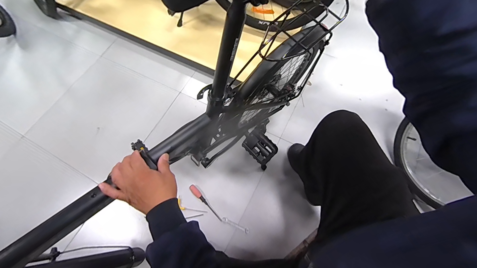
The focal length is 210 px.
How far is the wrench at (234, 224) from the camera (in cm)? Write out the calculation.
Opposite edges: (221, 218), (248, 232)
True size parallel to the image plane ≈ 13.2 cm
Size in the image = √((248 - 221)² + (232 - 218)²) = 30 px
Depth = focal length · true size / size in the image = 210 · 13.2 / 30 = 92.4 cm
